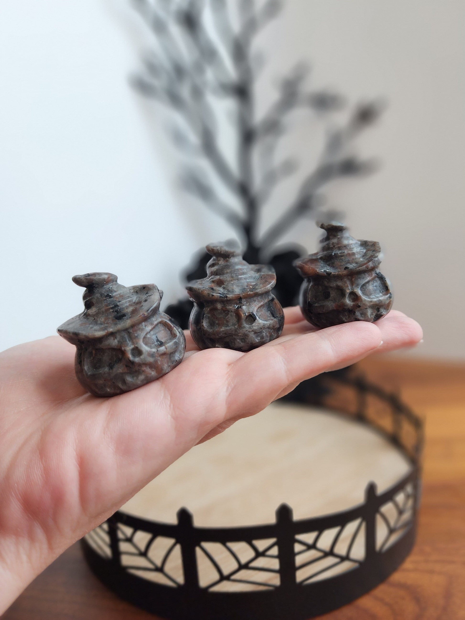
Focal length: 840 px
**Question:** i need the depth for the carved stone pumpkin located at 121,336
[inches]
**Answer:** 10.7 inches

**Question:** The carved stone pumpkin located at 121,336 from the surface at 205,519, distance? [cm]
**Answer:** 10.2 centimeters

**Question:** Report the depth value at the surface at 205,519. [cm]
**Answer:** 33.5 centimeters

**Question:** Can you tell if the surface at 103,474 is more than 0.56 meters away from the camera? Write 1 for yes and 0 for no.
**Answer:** 0

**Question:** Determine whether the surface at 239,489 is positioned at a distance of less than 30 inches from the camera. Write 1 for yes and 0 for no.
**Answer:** 1

